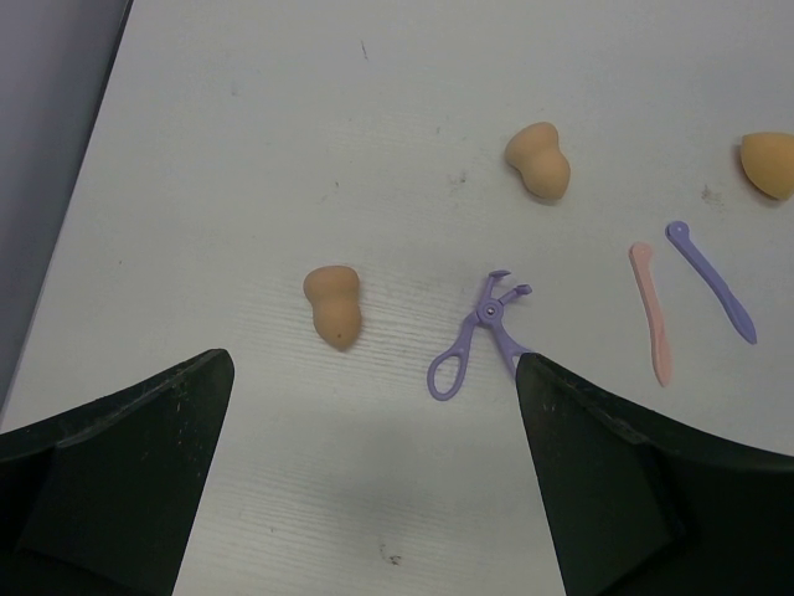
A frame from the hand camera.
The tan sponge at pixel (334, 306): how wide? (in cm) No need to be exact. Just the number.

3

How much does the tan sponge at pixel (334, 306) measure along its longest side? (in cm) No need to be exact. Just the number.

6

Estimate how far from the lens the tan sponge at pixel (334, 306) is. (in cm) No need to be exact. Just the number.

32

